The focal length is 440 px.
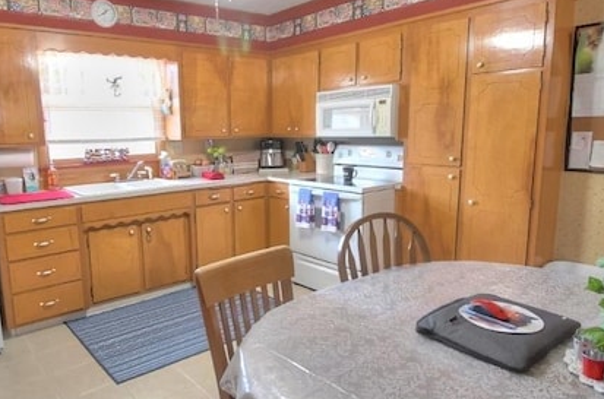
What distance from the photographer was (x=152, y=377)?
2352 millimetres

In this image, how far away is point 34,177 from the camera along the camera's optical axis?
10.3 feet

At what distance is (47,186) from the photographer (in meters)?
3.25

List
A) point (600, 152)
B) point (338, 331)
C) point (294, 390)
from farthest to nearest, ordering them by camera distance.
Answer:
1. point (600, 152)
2. point (338, 331)
3. point (294, 390)

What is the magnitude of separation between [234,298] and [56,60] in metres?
2.91

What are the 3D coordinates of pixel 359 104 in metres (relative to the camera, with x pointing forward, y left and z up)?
(3.54, -0.43, 0.74)

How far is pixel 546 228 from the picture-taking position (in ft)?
9.57

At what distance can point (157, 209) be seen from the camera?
11.1 ft

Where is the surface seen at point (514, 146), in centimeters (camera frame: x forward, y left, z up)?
(287, -127, 32)

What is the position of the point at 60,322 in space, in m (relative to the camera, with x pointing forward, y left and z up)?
(2.97, 1.71, -0.87)

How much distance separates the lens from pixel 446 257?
10.8ft

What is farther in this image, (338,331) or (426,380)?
(338,331)

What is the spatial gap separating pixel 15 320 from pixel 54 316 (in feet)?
0.84

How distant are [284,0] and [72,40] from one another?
5.90 feet

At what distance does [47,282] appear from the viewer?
9.38 ft

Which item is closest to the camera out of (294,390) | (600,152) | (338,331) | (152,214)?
(294,390)

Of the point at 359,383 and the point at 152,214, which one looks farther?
the point at 152,214

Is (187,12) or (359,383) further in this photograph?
(187,12)

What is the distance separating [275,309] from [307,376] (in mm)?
414

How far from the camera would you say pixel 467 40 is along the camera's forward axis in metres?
3.02

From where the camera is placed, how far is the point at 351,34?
3713mm

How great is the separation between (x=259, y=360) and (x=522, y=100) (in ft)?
7.91

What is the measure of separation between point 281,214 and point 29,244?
6.59 feet
